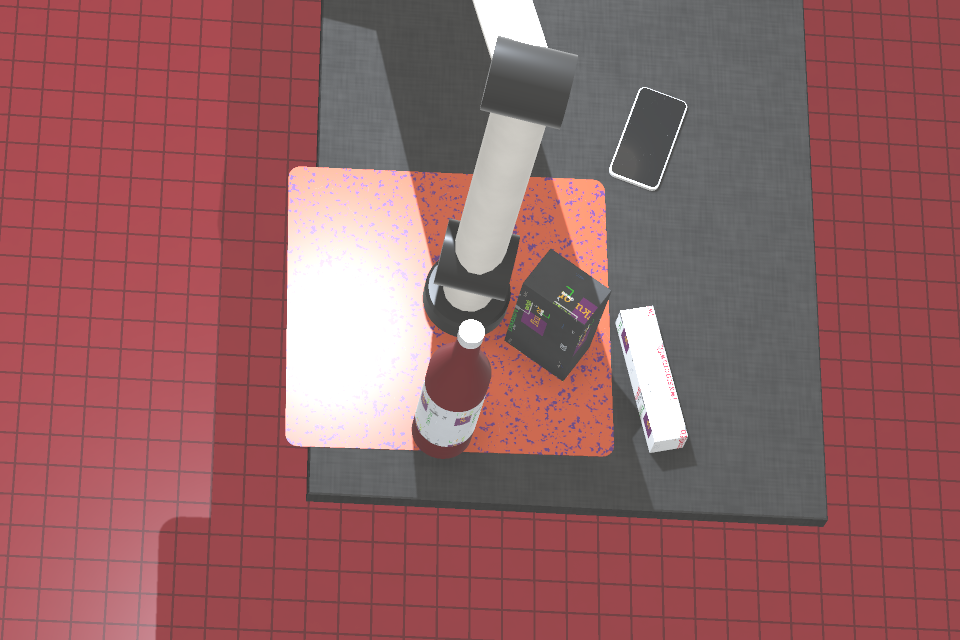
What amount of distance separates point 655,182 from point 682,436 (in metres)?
0.370

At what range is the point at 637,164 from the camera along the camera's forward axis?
3910mm

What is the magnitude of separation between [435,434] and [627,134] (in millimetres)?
534

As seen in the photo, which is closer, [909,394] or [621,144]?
[621,144]

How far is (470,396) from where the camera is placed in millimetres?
3542

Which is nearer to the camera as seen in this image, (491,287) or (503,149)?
(503,149)

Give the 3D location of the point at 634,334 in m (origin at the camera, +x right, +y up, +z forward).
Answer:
(0.194, -0.018, 3.774)

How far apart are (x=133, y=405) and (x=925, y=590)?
50.20 inches

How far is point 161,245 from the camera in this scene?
15.732 feet

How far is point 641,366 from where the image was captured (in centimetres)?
375.7

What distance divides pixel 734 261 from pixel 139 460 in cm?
118.2

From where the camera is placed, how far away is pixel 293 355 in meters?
3.743

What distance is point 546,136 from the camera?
3919mm

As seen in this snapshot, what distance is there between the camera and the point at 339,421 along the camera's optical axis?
12.186 ft

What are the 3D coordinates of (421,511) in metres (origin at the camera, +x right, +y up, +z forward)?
(-0.091, -0.298, 4.663)

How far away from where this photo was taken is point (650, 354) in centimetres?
376.5

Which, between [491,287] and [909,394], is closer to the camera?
[491,287]
